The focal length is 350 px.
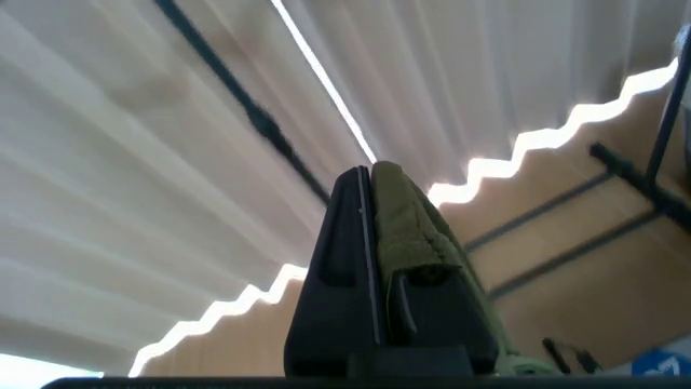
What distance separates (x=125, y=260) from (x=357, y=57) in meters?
0.865

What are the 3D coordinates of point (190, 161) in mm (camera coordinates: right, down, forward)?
(-354, -75, 836)

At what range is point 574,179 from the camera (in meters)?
1.051

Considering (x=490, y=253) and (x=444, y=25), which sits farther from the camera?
(x=490, y=253)

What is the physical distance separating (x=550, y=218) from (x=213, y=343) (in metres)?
1.237

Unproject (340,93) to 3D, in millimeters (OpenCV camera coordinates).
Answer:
(-1, -230, 815)

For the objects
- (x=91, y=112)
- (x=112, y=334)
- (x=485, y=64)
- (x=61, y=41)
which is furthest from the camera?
(x=112, y=334)

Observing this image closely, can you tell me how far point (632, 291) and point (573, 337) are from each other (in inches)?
7.01

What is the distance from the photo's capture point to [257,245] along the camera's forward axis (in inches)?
45.29

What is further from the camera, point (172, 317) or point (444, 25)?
point (172, 317)

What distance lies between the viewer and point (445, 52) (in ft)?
2.731

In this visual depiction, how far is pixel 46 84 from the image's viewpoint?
0.669 m

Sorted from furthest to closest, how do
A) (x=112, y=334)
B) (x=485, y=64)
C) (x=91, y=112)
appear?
(x=112, y=334) > (x=485, y=64) > (x=91, y=112)

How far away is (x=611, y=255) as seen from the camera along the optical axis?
90.6 cm

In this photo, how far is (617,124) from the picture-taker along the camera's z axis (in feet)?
3.538

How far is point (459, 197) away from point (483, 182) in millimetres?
93

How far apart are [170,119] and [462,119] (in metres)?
0.751

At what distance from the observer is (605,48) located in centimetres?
94.2

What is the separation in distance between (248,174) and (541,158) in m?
0.915

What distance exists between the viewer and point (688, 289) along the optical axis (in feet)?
2.633

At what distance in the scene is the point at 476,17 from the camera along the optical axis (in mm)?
769

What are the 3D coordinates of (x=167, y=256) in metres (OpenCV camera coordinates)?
(-0.521, 0.190, 1.065)
